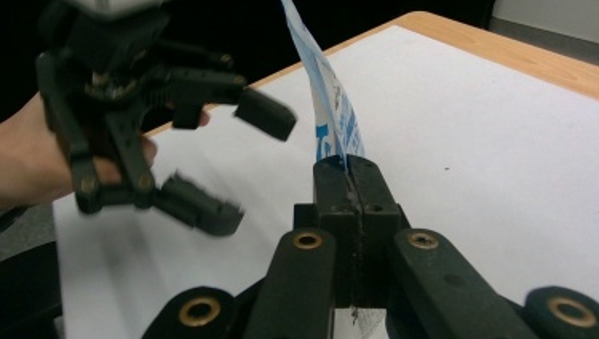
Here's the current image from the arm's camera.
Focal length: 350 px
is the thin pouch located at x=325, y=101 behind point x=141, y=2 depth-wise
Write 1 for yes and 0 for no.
0
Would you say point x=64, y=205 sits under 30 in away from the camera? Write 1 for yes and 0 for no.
1
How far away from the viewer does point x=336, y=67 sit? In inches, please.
That's 18.1 in.
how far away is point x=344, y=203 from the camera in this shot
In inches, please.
3.3 in or so.
